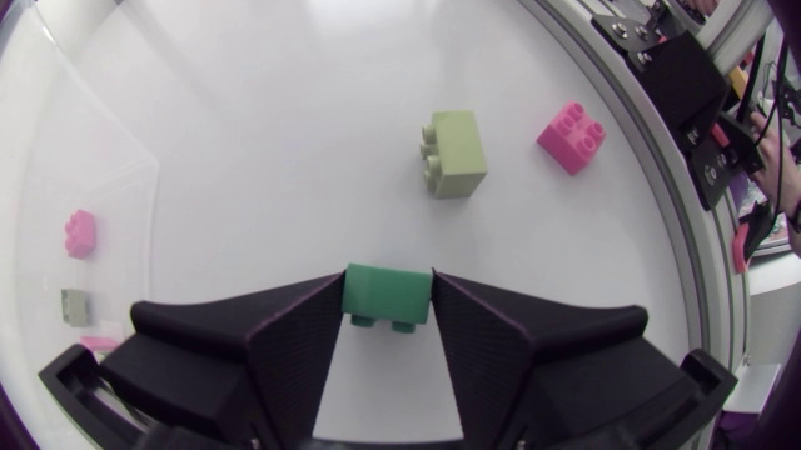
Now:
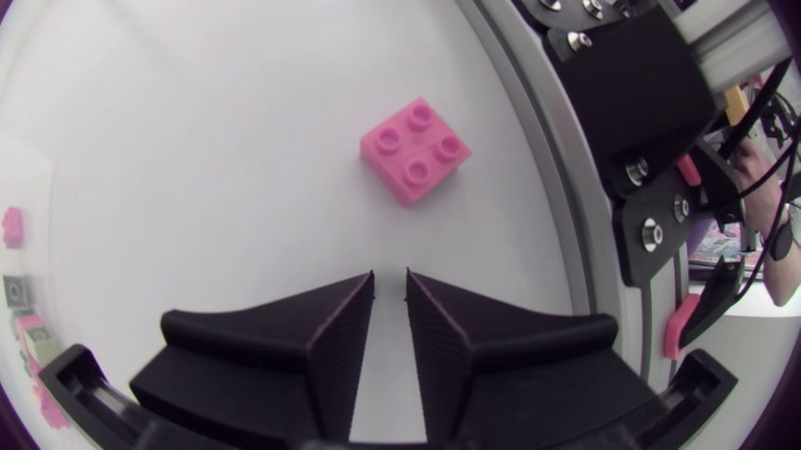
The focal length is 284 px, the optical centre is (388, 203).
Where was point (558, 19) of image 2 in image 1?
[629, 44]
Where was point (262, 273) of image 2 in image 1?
[484, 234]
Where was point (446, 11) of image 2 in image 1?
[549, 42]
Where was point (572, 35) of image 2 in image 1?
[639, 54]
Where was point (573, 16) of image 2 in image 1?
[634, 41]
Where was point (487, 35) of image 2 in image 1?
[582, 59]
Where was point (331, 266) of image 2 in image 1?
[536, 222]
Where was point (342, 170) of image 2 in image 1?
[528, 152]
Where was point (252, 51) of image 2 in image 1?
[424, 64]
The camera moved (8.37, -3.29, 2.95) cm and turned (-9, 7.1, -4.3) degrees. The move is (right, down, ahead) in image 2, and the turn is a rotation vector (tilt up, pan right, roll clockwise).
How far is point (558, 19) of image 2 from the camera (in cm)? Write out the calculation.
In image 1: (629, 44)
Lens distortion: too large to triangulate
Estimated depth ≈ 9.4 cm
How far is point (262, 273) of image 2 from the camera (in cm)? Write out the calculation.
In image 1: (484, 234)
Lens distortion: too large to triangulate
Estimated depth ≈ 11.0 cm
